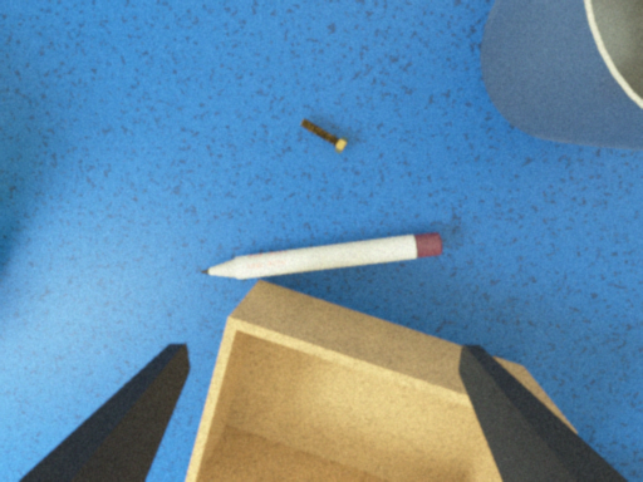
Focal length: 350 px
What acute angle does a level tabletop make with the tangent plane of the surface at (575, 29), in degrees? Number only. 88
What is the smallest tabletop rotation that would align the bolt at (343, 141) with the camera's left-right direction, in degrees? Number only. 30
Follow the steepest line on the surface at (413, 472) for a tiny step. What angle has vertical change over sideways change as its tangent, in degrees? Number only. 0
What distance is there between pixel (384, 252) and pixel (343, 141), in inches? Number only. 2.5
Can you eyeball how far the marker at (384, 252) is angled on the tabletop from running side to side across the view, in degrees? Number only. 9
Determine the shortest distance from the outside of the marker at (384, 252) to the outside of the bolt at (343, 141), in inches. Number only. 1.9
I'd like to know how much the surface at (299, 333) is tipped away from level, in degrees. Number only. 89
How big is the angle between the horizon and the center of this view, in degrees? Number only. 76
